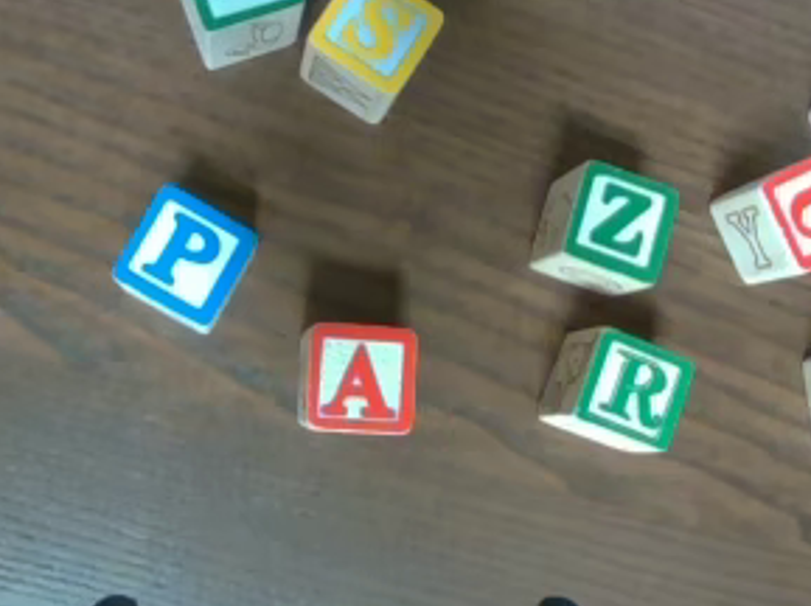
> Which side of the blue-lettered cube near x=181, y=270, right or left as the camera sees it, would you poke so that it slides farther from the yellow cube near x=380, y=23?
right
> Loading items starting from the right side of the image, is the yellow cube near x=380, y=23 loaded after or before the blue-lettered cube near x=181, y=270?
before
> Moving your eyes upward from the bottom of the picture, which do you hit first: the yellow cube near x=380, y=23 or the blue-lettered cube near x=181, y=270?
the blue-lettered cube
